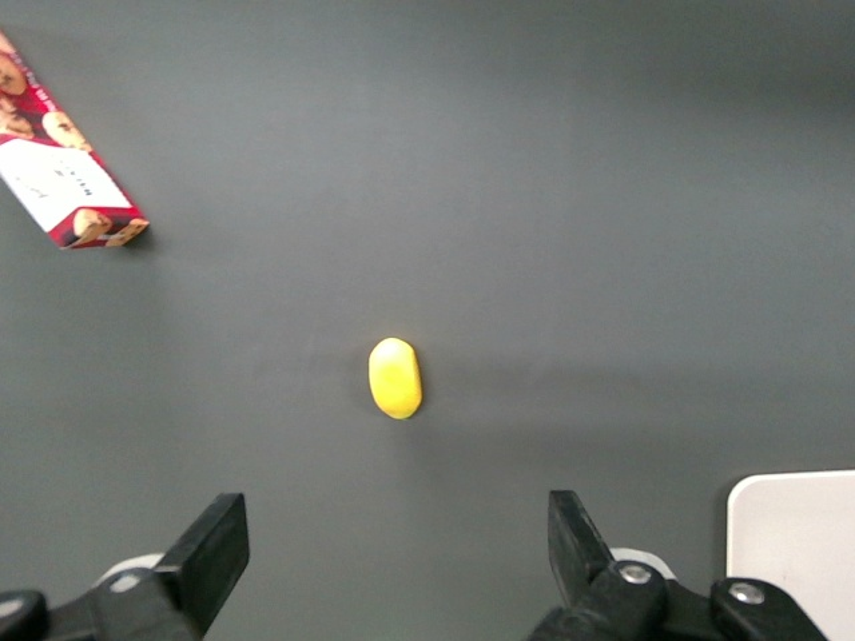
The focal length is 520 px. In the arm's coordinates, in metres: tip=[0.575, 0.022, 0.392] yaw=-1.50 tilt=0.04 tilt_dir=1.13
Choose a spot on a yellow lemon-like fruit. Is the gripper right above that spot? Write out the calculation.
Yellow lemon-like fruit: at (393, 366)
Where the gripper would land: (431, 324)
Gap right in the image ≈ -0.037 m
Gap up in the image ≈ -0.036 m
Image right, in the arm's axes = (cos(yaw), sin(yaw)) = (cos(-1.50), sin(-1.50)) = (0.071, -0.997)
Image up, in the arm's axes = (-sin(yaw), cos(yaw)) = (0.997, 0.071)
Move = gap right × image right + gap up × image up = -0.037 × (0.071, -0.997) + (-0.036) × (0.997, 0.071) = (-0.039, 0.034) m
New position = tip + move = (0.575, 0.022) + (-0.039, 0.034) = (0.536, 0.056) m
Length of the move = √((-0.039)² + 0.034²) = 0.052 m
Lined up (within 0.02 m)? 0.052 ≥ 0.02, so no
